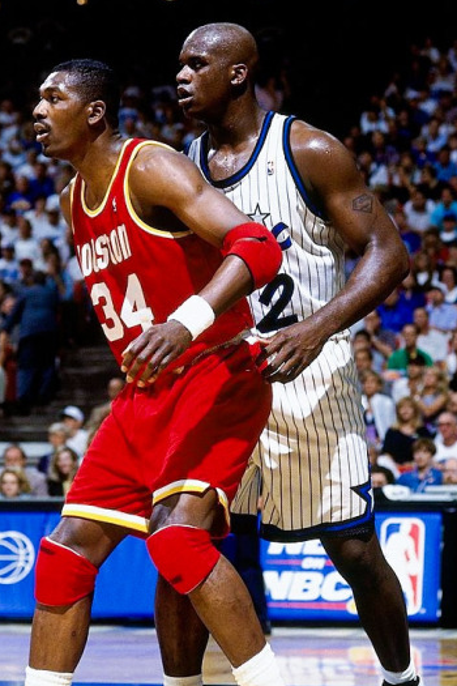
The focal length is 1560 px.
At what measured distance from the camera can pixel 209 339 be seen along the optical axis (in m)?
3.97

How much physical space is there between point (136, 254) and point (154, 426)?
444 millimetres

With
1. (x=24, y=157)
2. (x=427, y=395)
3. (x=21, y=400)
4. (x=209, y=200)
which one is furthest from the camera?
(x=24, y=157)

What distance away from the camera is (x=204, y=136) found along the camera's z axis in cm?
475

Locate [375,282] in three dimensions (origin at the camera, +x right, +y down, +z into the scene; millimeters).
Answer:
(400, -164, 4251)

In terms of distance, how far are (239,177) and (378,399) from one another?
23.9 ft

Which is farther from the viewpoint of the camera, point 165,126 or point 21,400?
point 165,126

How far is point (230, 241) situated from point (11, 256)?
12.1 metres

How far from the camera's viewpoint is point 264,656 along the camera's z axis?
12.5 ft

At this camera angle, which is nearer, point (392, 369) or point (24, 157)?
point (392, 369)

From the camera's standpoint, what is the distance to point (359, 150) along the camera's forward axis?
55.7 ft

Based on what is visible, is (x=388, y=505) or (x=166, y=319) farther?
(x=388, y=505)

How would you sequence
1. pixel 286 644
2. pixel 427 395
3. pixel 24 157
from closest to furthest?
pixel 286 644 < pixel 427 395 < pixel 24 157

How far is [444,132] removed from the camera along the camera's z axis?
647 inches

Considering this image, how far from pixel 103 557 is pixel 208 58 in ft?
4.75

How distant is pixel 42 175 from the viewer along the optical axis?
17.7 m

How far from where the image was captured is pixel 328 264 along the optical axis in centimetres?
454

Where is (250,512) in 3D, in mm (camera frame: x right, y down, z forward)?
(62, 486, 4469)

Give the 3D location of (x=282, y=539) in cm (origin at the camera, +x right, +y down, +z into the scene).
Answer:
(15, 56, 444)

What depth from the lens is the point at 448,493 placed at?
398 inches

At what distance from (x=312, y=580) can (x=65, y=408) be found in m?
4.38

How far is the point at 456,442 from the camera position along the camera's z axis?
36.5 feet

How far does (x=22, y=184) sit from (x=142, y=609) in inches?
330
